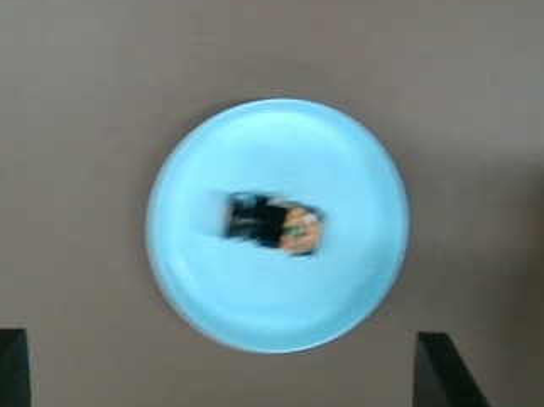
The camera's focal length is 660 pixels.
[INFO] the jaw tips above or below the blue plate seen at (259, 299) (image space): below
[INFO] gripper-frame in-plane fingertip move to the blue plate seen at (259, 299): 0.8 centimetres right / 10.1 centimetres down
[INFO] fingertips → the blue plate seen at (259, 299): 33.5 centimetres
